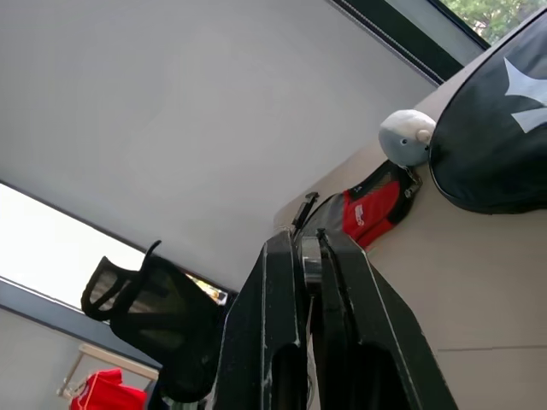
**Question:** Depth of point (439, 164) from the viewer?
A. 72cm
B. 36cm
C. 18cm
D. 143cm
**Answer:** B. 36cm

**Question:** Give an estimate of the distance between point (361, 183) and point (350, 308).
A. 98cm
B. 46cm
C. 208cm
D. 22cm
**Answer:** B. 46cm

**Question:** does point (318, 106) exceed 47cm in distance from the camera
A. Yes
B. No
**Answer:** A. Yes

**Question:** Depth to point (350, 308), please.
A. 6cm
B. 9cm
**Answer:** A. 6cm

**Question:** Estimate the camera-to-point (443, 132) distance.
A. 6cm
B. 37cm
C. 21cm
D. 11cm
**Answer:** B. 37cm

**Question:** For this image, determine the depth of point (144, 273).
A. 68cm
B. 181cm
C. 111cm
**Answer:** C. 111cm

